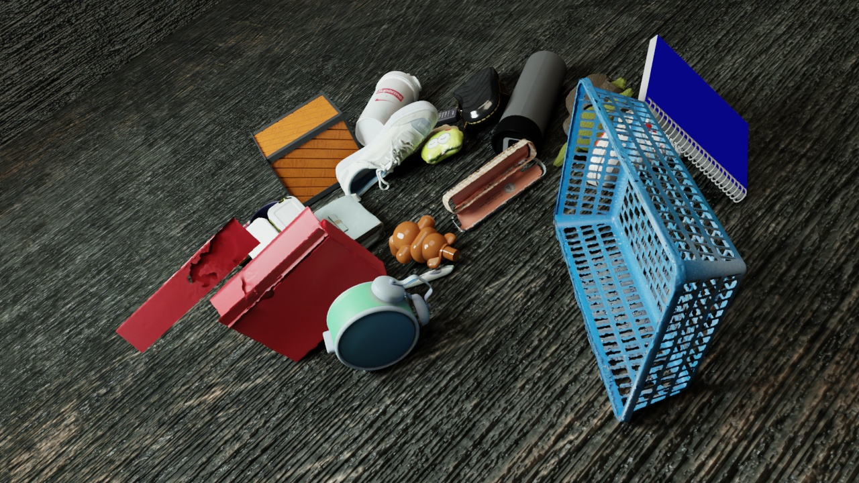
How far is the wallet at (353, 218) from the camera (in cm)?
111.7
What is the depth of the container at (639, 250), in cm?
74.4
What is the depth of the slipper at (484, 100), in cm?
121.1
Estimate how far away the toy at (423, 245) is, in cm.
100.5
